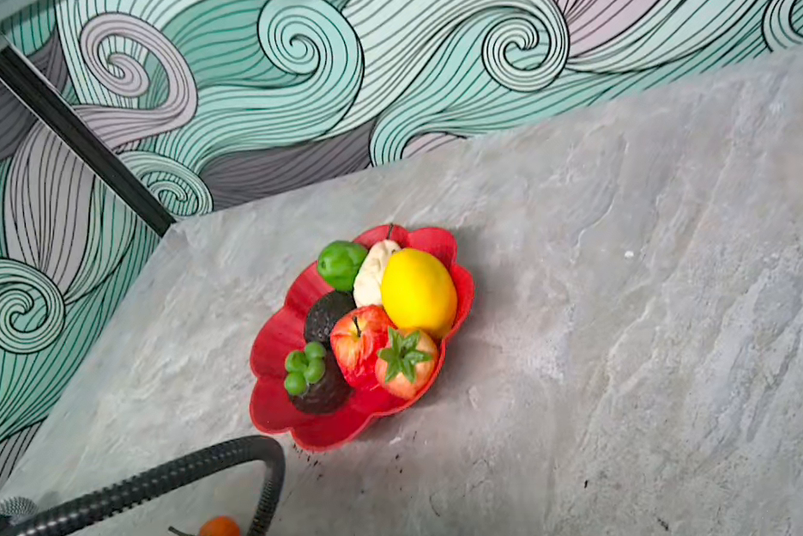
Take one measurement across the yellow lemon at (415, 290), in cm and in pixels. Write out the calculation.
True size ≈ 7.2 cm
Edge pixels: (382, 281), (455, 302)
Apparent size = √((455 − 382)² + (302 − 281)²) = 76 px
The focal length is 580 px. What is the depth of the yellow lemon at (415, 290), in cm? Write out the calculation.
Distance = focal length × true size / apparent size = 580 × 7.2 / 76 = 54.9 cm
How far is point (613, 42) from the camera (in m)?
0.708
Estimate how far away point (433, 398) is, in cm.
53.8
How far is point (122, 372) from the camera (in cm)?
79.2
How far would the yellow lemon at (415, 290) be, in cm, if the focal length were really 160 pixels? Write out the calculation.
Distance = focal length × true size / apparent size = 160 × 7.2 / 76 = 15.2 cm
